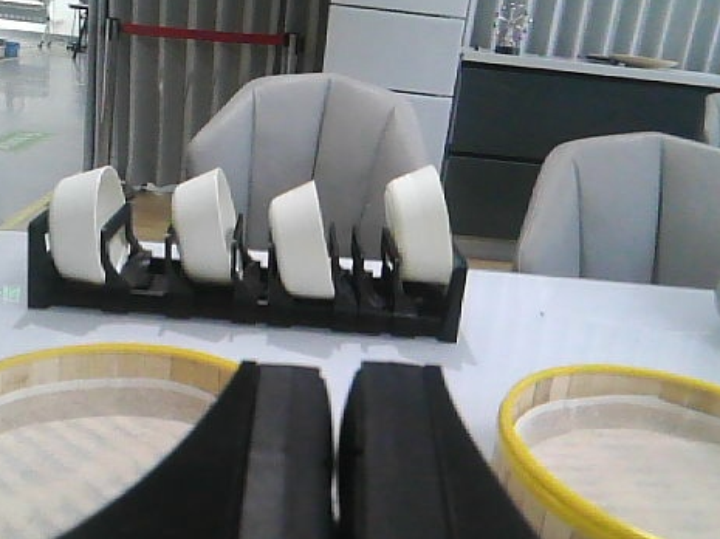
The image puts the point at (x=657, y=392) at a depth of 0.56 m.
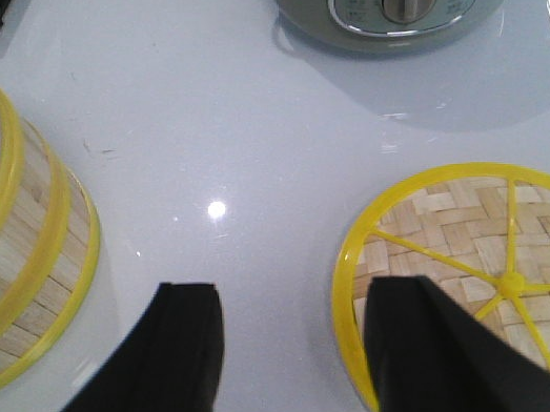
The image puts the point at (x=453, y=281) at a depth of 0.34 m.
